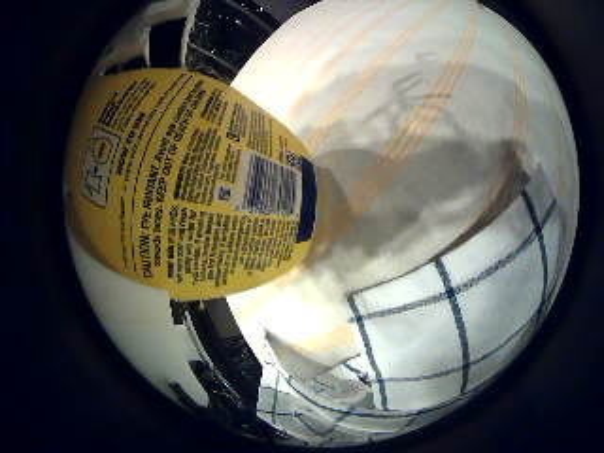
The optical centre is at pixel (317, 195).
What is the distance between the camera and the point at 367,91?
10.3cm

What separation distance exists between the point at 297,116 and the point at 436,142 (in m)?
0.135

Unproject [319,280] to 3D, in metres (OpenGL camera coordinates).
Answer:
(0.000, -0.066, -0.091)

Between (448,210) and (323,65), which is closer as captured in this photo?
(448,210)

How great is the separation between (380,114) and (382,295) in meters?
0.121

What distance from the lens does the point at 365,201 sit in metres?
0.087

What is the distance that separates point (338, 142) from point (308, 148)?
0.098 feet

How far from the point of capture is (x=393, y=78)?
9.2 cm

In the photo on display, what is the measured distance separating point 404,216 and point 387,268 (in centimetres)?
3.2

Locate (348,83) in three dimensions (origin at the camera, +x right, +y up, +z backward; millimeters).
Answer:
(27, 102, -117)

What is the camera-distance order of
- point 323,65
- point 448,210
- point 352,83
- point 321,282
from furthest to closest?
point 323,65 > point 352,83 > point 321,282 > point 448,210

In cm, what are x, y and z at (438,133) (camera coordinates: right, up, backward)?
(7.4, 3.5, -6.8)

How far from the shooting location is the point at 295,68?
7.35 inches

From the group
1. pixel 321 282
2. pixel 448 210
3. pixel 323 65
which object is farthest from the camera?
pixel 323 65

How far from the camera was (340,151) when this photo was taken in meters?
0.105

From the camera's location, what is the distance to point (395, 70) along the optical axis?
92 mm

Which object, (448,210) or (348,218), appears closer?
(448,210)

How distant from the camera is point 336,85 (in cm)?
12.5

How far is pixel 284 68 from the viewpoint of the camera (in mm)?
214

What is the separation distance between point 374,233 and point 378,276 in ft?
0.087

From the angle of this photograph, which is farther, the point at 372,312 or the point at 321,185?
the point at 321,185

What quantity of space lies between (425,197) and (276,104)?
0.690 ft

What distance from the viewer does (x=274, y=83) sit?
21.2 centimetres
